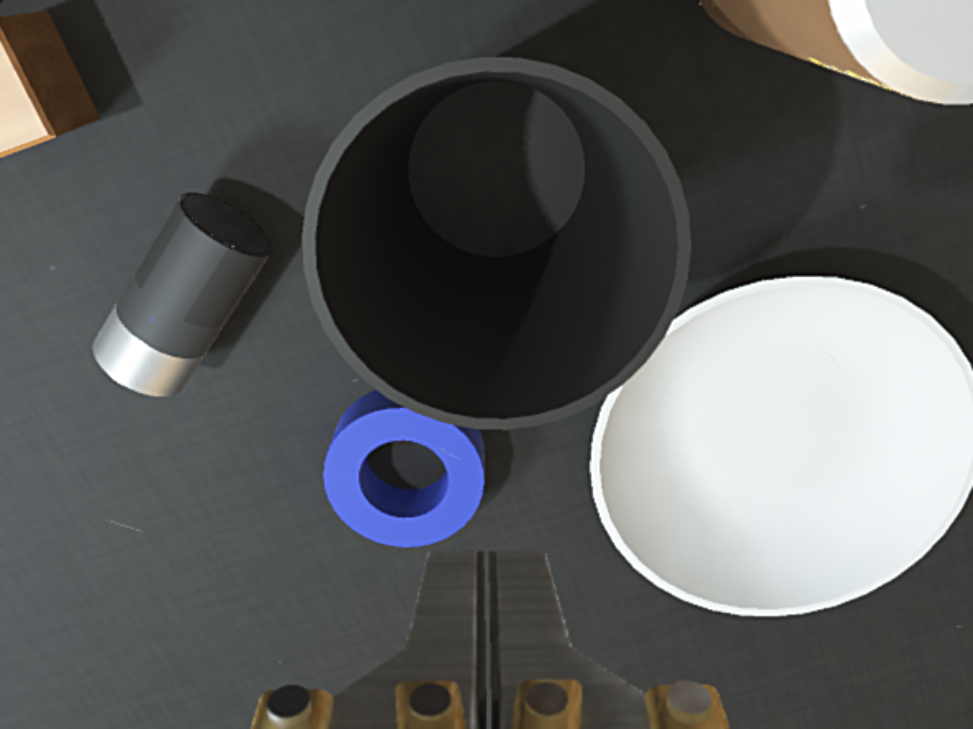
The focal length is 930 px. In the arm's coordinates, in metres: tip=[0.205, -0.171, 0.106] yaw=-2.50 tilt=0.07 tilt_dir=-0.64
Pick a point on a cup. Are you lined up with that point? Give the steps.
Cup: pixel (497, 243)
Spot straight below the gripper: (493, 219)
Error right in the picture ≈ 0.001 m
Error up in the picture ≈ -0.008 m
Picture right, in the arm's axes = (cos(yaw), sin(yaw)) = (cos(-2.50), sin(-2.50)) = (-0.801, -0.598)
Picture up, in the arm's axes = (-sin(yaw), cos(yaw)) = (0.598, -0.801)
Move = error right × picture right + error up × picture up = 0.001 × (-0.801, -0.598) + (-0.008) × (0.598, -0.801) = (-0.006, 0.006) m
Goal = tip + move = (0.205, -0.171) + (-0.006, 0.006) = (0.199, -0.165) m
Distance to move = √((-0.006)² + 0.006²) = 0.008 m
Lined up (within 0.02 m)? 0.008 < 0.02, so yes
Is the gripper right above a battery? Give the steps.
Battery: pixel (181, 295)
Spot straight below the gripper: (493, 219)
Error right in the picture ≈ -0.097 m
Error up in the picture ≈ -0.015 m
Picture right, in the arm's axes = (cos(yaw), sin(yaw)) = (cos(-2.50), sin(-2.50)) = (-0.801, -0.598)
Picture up, in the arm's axes = (-sin(yaw), cos(yaw)) = (0.598, -0.801)
Move = error right × picture right + error up × picture up = -0.097 × (-0.801, -0.598) + (-0.015) × (0.598, -0.801) = (0.069, 0.070) m
Goal = tip + move = (0.205, -0.171) + (0.069, 0.070) = (0.274, -0.101) m
Distance to move = √(0.069² + 0.070²) = 0.098 m
Lined up (within 0.02 m)? 0.098 ≥ 0.02, so no
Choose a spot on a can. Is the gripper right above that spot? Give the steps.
Can: pixel (919, 7)
Spot straight below the gripper: (493, 219)
Error right in the picture ≈ 0.075 m
Error up in the picture ≈ 0.072 m
Picture right, in the arm's axes = (cos(yaw), sin(yaw)) = (cos(-2.50), sin(-2.50)) = (-0.801, -0.598)
Picture up, in the arm's axes = (-sin(yaw), cos(yaw)) = (0.598, -0.801)
Move = error right × picture right + error up × picture up = 0.075 × (-0.801, -0.598) + 0.072 × (0.598, -0.801) = (-0.017, -0.103) m
Goal = tip + move = (0.205, -0.171) + (-0.017, -0.103) = (0.188, -0.274) m
Distance to move = √((-0.017)² + (-0.103)²) = 0.104 m
Lined up (within 0.02 m)? 0.104 ≥ 0.02, so no
